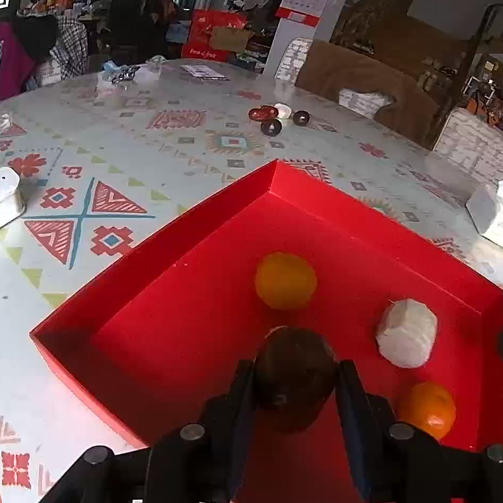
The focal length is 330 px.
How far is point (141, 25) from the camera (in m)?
2.17
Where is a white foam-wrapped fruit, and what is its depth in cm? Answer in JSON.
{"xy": [406, 332], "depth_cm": 18.0}
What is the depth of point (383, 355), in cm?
19.6
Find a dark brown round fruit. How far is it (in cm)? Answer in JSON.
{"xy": [292, 378], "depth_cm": 10.1}
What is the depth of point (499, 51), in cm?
294.6
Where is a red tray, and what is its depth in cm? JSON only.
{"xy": [171, 266], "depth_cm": 19.5}
